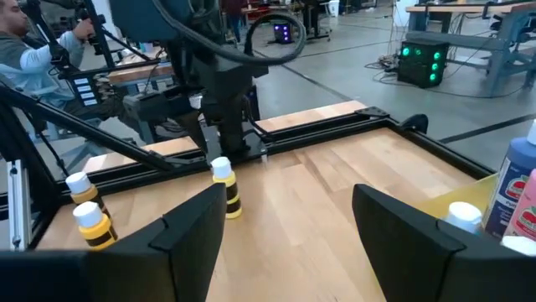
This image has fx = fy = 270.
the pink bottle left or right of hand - right
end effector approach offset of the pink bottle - 12 cm
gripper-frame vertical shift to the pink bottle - 10 cm down
